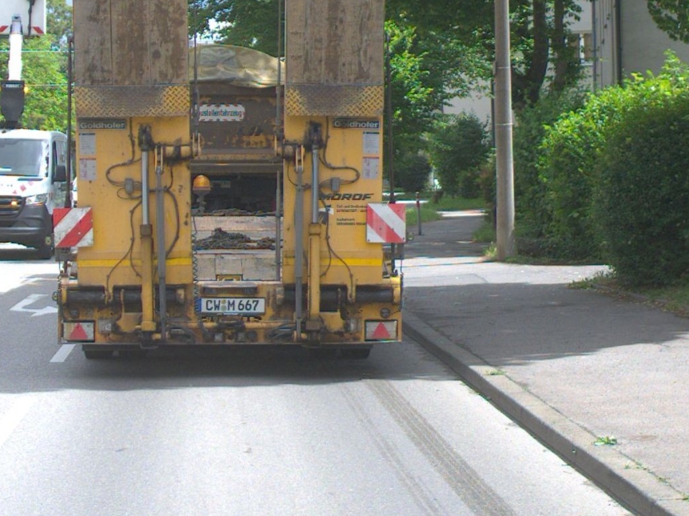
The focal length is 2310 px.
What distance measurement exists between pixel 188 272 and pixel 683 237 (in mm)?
8736

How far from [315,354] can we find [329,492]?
541cm

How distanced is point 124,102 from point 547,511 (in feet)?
21.0

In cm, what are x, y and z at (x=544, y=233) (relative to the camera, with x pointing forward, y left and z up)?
(4231, -364, 44)

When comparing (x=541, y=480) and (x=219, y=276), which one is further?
(x=219, y=276)

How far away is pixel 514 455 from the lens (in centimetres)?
1283

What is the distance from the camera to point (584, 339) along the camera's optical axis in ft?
63.6

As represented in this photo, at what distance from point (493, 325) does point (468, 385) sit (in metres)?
4.80

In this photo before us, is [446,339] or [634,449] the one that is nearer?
[634,449]

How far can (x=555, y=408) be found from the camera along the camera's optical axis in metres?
14.3

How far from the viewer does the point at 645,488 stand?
10.7m

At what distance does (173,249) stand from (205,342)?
0.71 meters

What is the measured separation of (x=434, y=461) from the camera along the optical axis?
12.6m

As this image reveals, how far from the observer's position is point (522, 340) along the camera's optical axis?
19949 millimetres

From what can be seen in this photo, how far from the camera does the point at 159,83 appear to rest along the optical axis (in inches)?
637

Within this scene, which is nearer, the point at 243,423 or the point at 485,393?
the point at 243,423

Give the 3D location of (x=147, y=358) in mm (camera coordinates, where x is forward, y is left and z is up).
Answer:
(18002, 1543, -783)

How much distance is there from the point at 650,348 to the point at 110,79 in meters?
4.89

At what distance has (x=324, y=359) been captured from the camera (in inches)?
645

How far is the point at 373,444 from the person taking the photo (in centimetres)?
1335

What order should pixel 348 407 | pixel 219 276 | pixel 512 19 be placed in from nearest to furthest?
pixel 348 407 → pixel 219 276 → pixel 512 19

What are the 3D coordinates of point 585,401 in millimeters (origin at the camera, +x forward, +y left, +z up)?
(14648, -1516, -895)

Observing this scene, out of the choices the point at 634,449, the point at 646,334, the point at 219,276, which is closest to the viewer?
the point at 634,449
